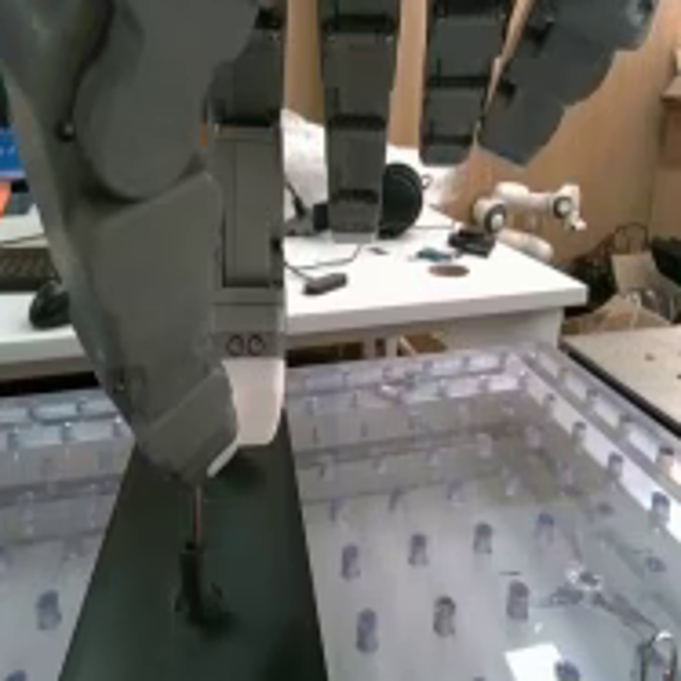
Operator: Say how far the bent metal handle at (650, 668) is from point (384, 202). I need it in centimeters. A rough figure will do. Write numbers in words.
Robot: Eighty centimetres
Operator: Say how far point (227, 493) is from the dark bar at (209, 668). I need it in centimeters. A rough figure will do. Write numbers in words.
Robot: Six centimetres
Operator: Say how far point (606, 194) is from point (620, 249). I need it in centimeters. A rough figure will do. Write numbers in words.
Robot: Twenty-six centimetres
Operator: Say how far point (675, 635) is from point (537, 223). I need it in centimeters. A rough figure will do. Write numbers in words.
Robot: Two hundred eighty-one centimetres
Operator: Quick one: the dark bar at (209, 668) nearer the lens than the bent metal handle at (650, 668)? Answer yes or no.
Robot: No
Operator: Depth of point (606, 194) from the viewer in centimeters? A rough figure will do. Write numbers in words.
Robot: Two hundred seventy-seven centimetres
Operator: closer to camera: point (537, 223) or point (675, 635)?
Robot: Point (675, 635)
